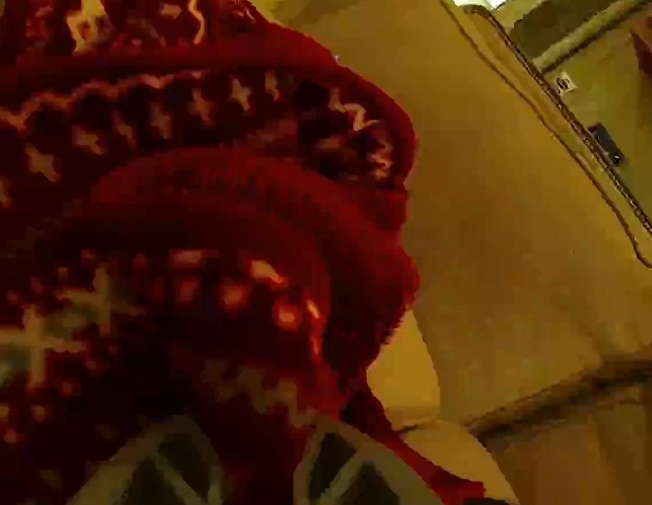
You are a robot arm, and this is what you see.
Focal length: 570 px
the spot at (x=550, y=492) or the spot at (x=324, y=87) in front: The spot at (x=324, y=87).
the spot at (x=388, y=58) camera range: 75.3 centimeters.
camera depth of the spot at (x=304, y=20): 366.9 centimeters.
camera distance the spot at (x=478, y=361) minus the spot at (x=257, y=404): 46.9 centimeters.
Distance (the spot at (x=478, y=361), the spot at (x=388, y=58)): 41.4 centimeters.
depth at the spot at (x=560, y=422): 58.4 centimeters.
measured distance the spot at (x=550, y=492) to the spot at (x=560, y=422): 8.2 centimeters.
